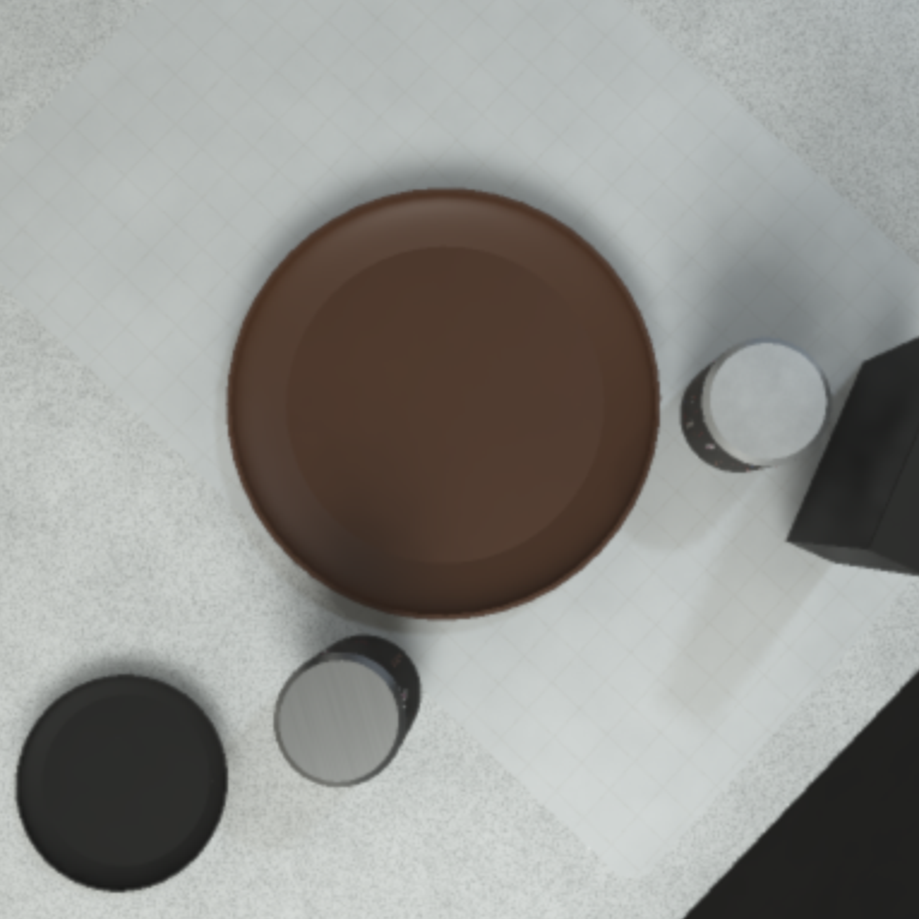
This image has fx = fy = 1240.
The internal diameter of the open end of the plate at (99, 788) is 13.1 cm.
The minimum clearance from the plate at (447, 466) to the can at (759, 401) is 1.5 cm.
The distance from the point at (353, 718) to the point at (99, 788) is 21.5 cm.
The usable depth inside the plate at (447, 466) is 1.6 cm.
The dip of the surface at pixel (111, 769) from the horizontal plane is 0 degrees.
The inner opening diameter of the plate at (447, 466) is 27.0 cm.
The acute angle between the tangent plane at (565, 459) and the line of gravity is 90 degrees.
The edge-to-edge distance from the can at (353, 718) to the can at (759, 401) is 22.5 cm.
